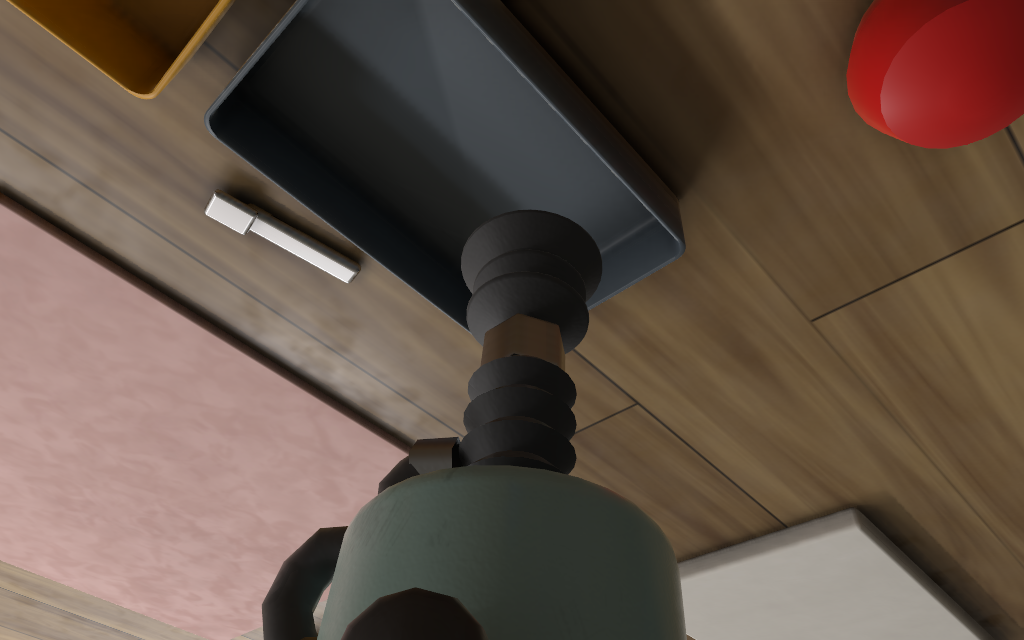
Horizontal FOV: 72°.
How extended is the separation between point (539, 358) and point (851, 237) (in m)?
0.38

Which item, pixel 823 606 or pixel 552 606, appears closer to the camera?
pixel 552 606

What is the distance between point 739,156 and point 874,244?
10.8 centimetres

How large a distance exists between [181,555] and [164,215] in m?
0.48

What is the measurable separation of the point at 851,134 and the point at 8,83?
0.46m

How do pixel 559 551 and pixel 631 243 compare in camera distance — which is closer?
pixel 559 551

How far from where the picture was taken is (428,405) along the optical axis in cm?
56.0

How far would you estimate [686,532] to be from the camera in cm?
66.9

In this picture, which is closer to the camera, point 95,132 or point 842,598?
point 95,132

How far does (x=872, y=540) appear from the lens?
0.61 m

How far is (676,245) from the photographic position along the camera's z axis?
38.4 centimetres

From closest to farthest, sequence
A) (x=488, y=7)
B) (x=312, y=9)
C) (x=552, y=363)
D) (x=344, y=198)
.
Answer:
(x=552, y=363)
(x=488, y=7)
(x=312, y=9)
(x=344, y=198)

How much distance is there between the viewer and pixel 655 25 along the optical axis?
33.9 cm

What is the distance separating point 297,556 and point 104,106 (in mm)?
393

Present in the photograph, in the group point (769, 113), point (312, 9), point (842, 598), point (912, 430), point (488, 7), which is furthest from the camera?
point (842, 598)

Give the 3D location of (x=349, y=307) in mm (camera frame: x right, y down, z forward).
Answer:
(-113, -9, 489)

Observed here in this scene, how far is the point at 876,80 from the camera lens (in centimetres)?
30.3

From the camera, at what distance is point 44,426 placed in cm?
60.7

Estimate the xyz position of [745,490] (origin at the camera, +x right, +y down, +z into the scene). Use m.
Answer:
(0.203, 0.148, 0.612)

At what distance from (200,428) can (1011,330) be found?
1.998 feet

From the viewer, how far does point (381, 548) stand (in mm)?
69

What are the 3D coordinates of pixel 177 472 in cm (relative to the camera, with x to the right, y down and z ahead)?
(-30.6, 14.0, 64.5)

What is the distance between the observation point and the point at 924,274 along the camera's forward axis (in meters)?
0.43
